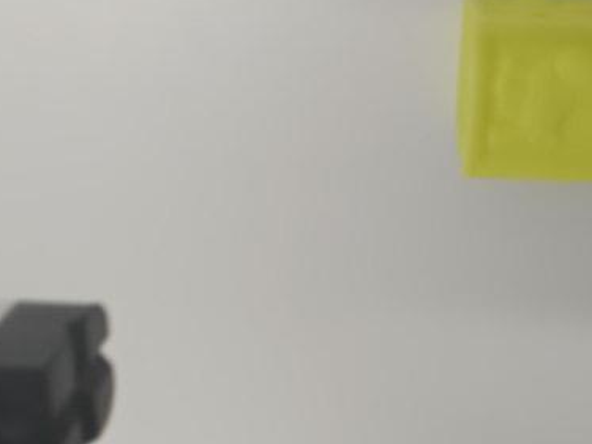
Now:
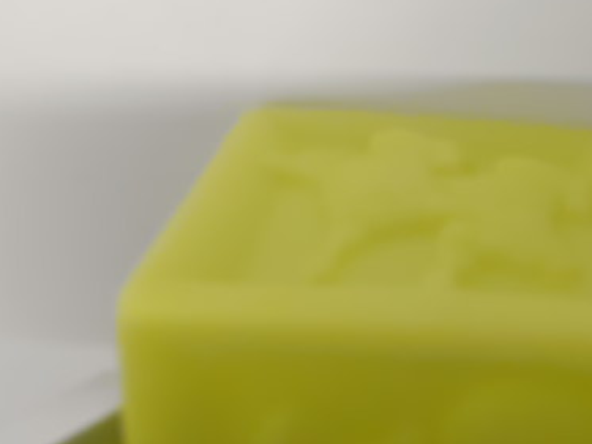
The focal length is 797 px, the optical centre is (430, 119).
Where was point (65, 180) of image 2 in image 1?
[386, 20]
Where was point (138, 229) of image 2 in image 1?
[413, 40]
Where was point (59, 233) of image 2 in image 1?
[382, 42]
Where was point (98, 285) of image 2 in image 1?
[396, 64]
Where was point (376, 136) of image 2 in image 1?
out of view
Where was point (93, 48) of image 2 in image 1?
out of view
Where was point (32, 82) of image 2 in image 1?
out of view
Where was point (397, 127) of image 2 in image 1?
out of view
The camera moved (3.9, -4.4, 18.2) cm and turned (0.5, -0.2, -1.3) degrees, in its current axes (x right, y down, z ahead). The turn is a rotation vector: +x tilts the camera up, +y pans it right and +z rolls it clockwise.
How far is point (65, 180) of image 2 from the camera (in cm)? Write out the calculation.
Same point in image 1: (386, 20)
Lens distortion: small
With the camera's turn undone = (386, 20) rotated by (-0.5, 0.2, 1.3) degrees = (391, 26)
Shift in x = 391 − 65 = 326 px
Pixels from centre = 391 − 430 = -39 px
Depth = (focal length × move right − pixels from centre × move ahead) / shift = (797 × 3.9 − (-39) × 18.2) / 326 = (3108.3 − (-709.8)) / 326 = 3818.1 / 326 = 11.7 cm
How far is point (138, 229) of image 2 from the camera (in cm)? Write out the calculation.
Same point in image 1: (413, 40)
Lens distortion: small
With the camera's turn undone = (413, 40) rotated by (-0.5, 0.2, 1.3) degrees = (418, 47)
Shift in x = 418 − 138 = 280 px
Pixels from centre = 418 − 430 = -12 px
Depth = (focal length × move right − pixels from centre × move ahead) / shift = (797 × 3.9 − (-12) × 18.2) / 280 = (3108.3 − (-218.4)) / 280 = 3326.7 / 280 = 11.9 cm
